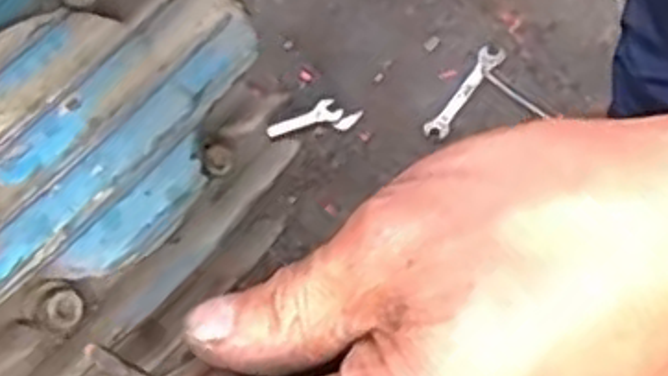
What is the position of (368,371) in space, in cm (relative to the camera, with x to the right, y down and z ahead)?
(0.7, 3.6, 21.1)

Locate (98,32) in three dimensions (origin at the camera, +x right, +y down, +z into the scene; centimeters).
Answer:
(-6.2, -4.1, 27.8)

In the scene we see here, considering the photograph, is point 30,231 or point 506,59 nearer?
point 30,231

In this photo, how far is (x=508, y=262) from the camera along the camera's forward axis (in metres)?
0.20

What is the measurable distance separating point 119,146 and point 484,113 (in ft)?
3.09

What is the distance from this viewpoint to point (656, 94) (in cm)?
69.8

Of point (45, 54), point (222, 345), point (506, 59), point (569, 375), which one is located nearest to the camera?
point (569, 375)

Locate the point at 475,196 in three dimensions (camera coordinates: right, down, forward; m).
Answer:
(0.028, 0.002, 0.214)

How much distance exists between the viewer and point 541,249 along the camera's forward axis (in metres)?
0.20

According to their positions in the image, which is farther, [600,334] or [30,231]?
[30,231]

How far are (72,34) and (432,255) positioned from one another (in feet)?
0.40

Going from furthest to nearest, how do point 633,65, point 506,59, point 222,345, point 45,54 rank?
1. point 506,59
2. point 633,65
3. point 45,54
4. point 222,345

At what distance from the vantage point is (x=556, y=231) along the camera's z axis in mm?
204

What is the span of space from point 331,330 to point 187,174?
78 mm

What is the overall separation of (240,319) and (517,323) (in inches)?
2.77

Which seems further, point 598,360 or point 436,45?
point 436,45

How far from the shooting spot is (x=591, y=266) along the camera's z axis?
0.20 metres

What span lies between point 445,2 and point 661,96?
0.61 metres

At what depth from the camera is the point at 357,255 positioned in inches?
8.71

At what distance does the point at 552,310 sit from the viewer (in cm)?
20.3

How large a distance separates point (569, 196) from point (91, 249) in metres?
0.13

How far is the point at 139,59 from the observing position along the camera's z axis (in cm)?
28.4

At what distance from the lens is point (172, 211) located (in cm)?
28.4
